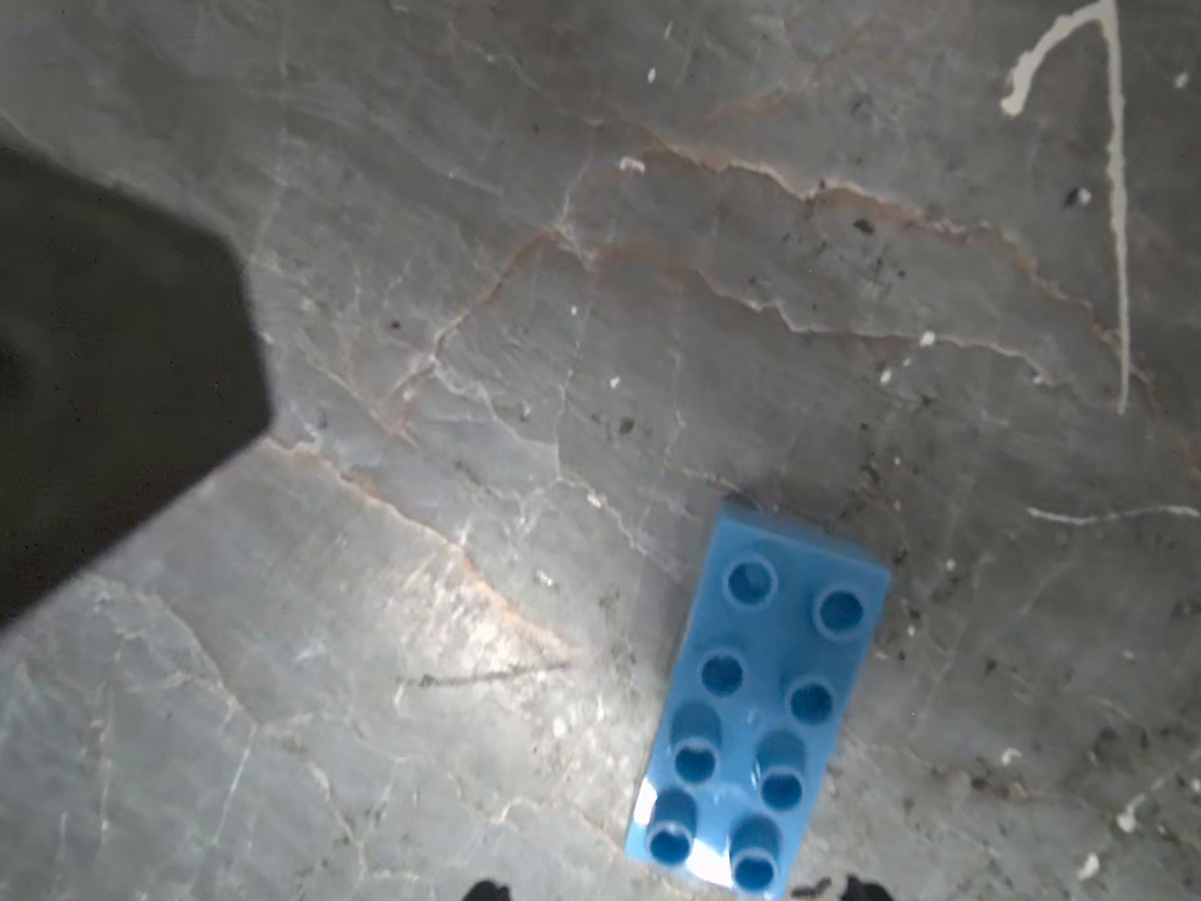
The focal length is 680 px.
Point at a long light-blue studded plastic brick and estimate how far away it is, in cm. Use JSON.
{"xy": [758, 714], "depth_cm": 12.0}
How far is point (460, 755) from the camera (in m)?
0.146
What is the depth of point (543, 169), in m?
0.124
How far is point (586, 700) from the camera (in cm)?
14.2
